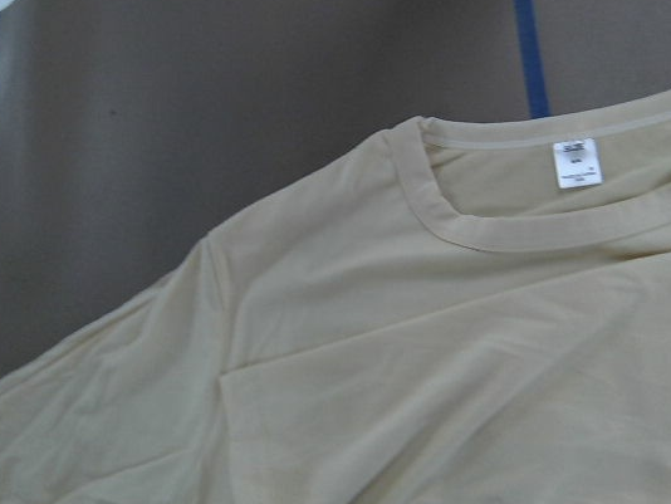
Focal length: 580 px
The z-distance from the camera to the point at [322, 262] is 33.2cm.
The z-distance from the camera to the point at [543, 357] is 28.5cm.
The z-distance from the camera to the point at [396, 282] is 31.6cm.
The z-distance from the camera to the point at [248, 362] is 33.2cm.
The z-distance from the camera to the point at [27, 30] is 44.5cm.
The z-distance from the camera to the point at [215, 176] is 36.6cm.
